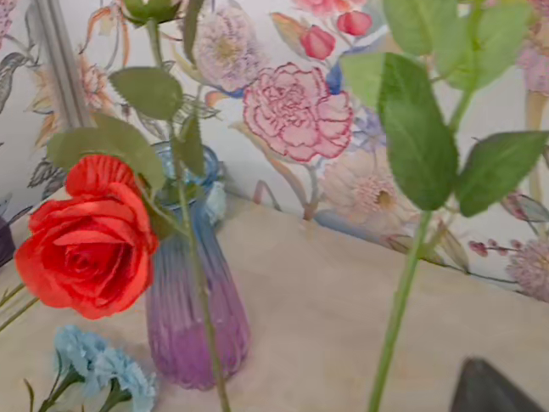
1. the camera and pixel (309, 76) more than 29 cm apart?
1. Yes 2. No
1. Yes
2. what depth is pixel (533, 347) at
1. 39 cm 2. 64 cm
2. 64 cm
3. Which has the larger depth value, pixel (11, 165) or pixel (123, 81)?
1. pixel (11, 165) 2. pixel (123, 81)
1. pixel (11, 165)
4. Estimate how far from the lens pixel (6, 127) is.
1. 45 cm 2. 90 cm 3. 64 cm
2. 90 cm
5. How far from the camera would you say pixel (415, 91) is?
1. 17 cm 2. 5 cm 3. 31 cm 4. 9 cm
3. 31 cm
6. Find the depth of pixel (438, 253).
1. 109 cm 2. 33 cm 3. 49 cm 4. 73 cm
4. 73 cm
